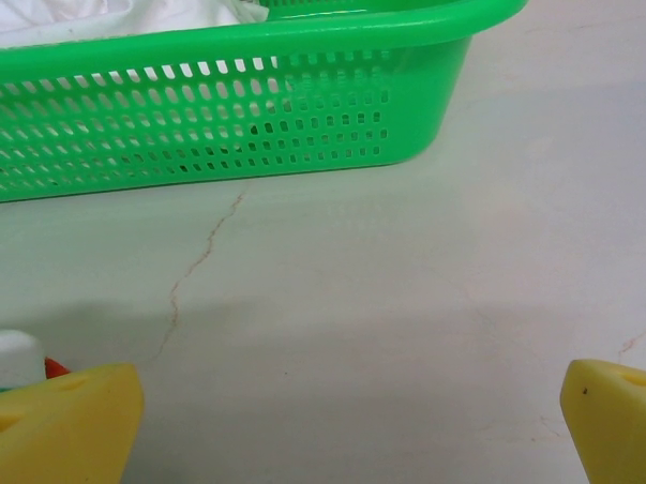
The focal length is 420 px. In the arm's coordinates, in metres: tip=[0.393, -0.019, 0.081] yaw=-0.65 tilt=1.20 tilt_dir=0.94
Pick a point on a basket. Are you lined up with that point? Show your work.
Basket: at (341, 82)
Going straight down, the gripper lands at: (363, 462)
Offset right in the image ~ -0.002 m
Offset up in the image ~ 0.124 m
Image right, in the arm's axes = (cos(yaw), sin(yaw)) = (cos(-0.65), sin(-0.65)) = (0.796, -0.605)
Image up, in the arm's axes = (-sin(yaw), cos(yaw)) = (0.605, 0.796)
Move = offset right * image right + offset up * image up = -0.002 * (0.796, -0.605) + 0.124 * (0.605, 0.796) = (0.073, 0.100) m
Target = tip + move = (0.393, -0.019) + (0.073, 0.100) = (0.466, 0.081) m
Length of the move = sqrt(0.073**2 + 0.100**2) = 0.124 m
Lined up (within 0.02 m)? 0.124 >= 0.02, so no
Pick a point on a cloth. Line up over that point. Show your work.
Cloth: at (48, 6)
Going straight down, the gripper lands at: (363, 462)
Offset right in the image ~ -0.153 m
Offset up in the image ~ 0.193 m
Image right, in the arm's axes = (cos(yaw), sin(yaw)) = (cos(-0.65), sin(-0.65)) = (0.796, -0.605)
Image up, in the arm's axes = (-sin(yaw), cos(yaw)) = (0.605, 0.796)
Move = offset right * image right + offset up * image up = -0.153 * (0.796, -0.605) + 0.193 * (0.605, 0.796) = (-0.005, 0.246) m
Target = tip + move = (0.393, -0.019) + (-0.005, 0.246) = (0.388, 0.227) m
Length of the move = sqrt((-0.005)**2 + 0.246**2) = 0.246 m
Lined up before moving (within 0.02 m)? 0.246 >= 0.02, so no
